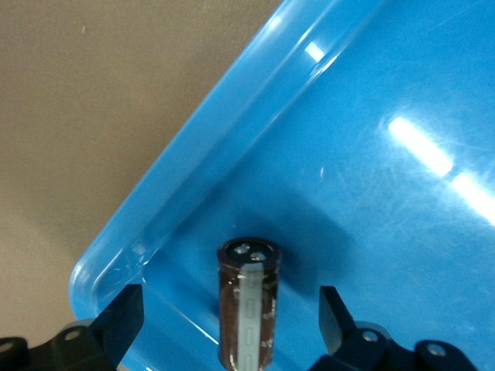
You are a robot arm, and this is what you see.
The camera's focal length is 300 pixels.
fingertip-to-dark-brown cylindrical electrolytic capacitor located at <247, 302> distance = 3.4 centimetres.
